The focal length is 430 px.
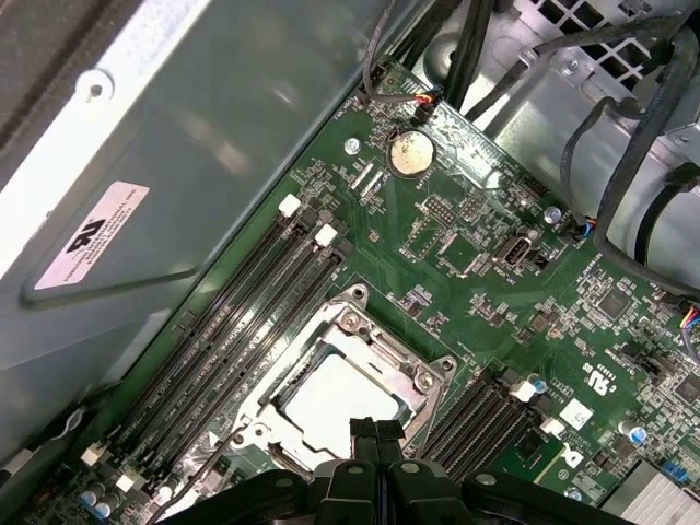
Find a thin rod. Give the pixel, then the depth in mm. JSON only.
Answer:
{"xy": [197, 478], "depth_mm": 213}

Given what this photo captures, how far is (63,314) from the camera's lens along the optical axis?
0.371 feet

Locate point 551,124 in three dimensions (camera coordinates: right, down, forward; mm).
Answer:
(102, -73, 217)

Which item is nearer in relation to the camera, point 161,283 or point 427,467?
point 427,467

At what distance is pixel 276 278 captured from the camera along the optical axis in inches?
8.09

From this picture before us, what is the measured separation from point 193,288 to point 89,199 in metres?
0.13

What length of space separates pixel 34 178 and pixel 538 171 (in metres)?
0.21

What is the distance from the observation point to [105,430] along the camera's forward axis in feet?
0.69

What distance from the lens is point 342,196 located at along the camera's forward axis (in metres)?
0.21

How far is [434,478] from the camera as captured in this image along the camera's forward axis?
0.10 metres

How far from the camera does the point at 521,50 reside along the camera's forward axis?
0.21 metres

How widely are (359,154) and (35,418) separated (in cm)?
17.2

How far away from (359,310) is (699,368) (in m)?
0.17

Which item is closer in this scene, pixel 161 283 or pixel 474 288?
pixel 161 283

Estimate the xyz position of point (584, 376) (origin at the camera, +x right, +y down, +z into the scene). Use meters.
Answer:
(0.116, 0.054, 0.212)

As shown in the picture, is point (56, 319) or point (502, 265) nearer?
point (56, 319)

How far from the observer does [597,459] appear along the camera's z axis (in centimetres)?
21.4

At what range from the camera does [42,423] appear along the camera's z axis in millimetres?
174
